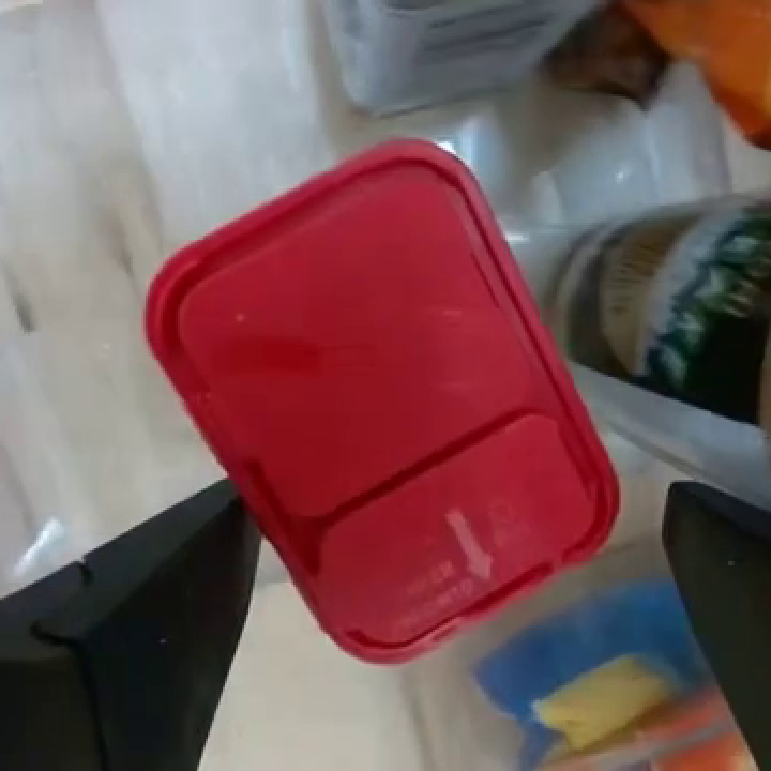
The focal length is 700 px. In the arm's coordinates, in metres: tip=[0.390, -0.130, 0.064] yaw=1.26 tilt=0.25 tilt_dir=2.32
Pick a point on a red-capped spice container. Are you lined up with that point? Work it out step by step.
Red-capped spice container: at (384, 397)
Spot straight below the gripper: (470, 506)
Gap right in the picture ≈ -0.015 m
Gap up in the picture ≈ 0.019 m
Picture right, in the arm's axes = (cos(yaw), sin(yaw)) = (cos(1.26), sin(1.26)) = (0.306, 0.952)
Picture up, in the arm's axes = (-sin(yaw), cos(yaw)) = (-0.952, 0.306)
Move = gap right × picture right + gap up × picture up = -0.015 × (0.306, 0.952) + 0.019 × (-0.952, 0.306) = (-0.023, -0.008) m
Target = tip + move = (0.390, -0.130) + (-0.023, -0.008) = (0.367, -0.138) m
Length of the move = √((-0.023)² + (-0.008)²) = 0.024 m
Lined up (within 0.02 m)? 0.024 ≥ 0.02, so no
